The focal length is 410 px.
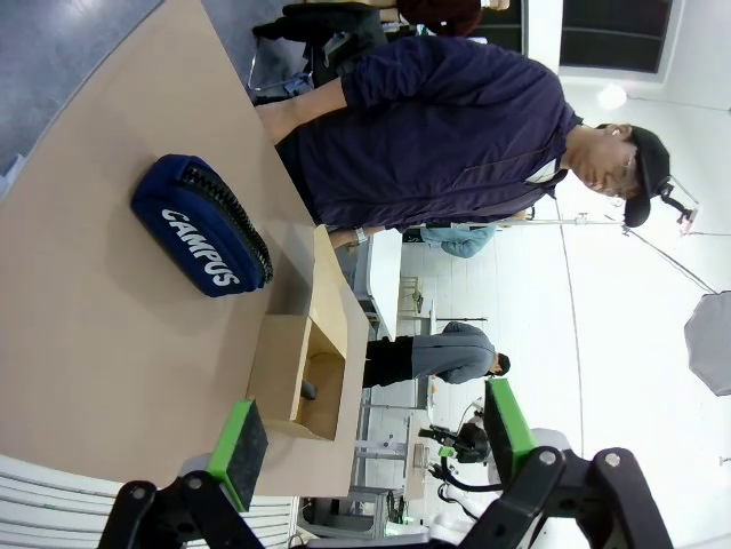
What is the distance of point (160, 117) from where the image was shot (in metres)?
0.43

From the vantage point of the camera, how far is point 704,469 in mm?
3044

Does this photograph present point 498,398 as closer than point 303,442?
Yes

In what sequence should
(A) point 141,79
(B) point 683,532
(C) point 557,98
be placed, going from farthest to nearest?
1. (B) point 683,532
2. (C) point 557,98
3. (A) point 141,79

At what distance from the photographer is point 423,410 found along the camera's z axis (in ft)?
12.06

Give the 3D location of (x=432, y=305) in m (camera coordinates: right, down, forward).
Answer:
(0.728, 0.281, 4.678)

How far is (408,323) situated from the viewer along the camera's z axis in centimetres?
469.0

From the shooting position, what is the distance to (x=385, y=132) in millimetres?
831

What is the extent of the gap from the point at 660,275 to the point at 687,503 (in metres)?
2.75

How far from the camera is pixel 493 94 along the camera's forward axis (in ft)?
2.45

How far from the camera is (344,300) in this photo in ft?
3.82

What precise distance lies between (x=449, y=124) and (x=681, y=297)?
4894 mm

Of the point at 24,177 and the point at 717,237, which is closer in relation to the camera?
the point at 24,177

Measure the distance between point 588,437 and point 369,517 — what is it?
8.283ft

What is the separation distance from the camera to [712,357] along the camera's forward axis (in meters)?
1.28

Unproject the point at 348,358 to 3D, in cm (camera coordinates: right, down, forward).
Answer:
(-5.7, 22.5, 119.3)

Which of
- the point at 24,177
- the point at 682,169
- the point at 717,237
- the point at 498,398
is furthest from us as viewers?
the point at 682,169

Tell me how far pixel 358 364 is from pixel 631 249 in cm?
468.0

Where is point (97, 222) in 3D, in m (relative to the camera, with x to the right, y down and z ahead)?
(-0.273, -0.059, 0.353)

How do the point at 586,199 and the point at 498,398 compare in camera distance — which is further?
the point at 586,199

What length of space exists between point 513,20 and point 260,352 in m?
4.85

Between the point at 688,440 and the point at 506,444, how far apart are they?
16.258 ft

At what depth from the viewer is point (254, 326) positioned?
0.68 metres
